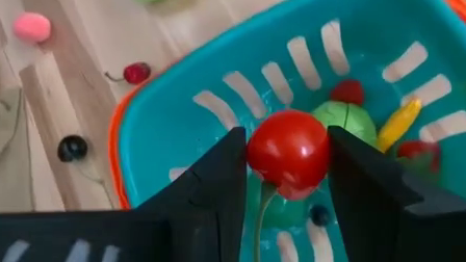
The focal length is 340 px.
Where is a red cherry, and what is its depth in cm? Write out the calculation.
Location: (347, 93)
Edges: (335, 88), (363, 94)
Apparent span = sqrt((363 - 335)^2 + (94 - 88)^2) = 29 px
Actual span ≈ 2.2 cm
Depth = focal length * actual span / apparent span = 340 * 2.2 / 29 = 25.8 cm
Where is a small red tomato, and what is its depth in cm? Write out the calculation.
Location: (287, 146)
Edges: (261, 124), (322, 178)
Apparent span = sqrt((322 - 261)^2 + (178 - 124)^2) = 81 px
Actual span ≈ 2.3 cm
Depth = focal length * actual span / apparent span = 340 * 2.3 / 81 = 9.7 cm
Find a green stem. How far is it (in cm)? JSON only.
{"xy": [268, 188], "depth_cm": 10.0}
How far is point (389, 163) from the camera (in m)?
0.078
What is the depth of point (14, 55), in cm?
35.4
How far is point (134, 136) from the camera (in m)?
0.211
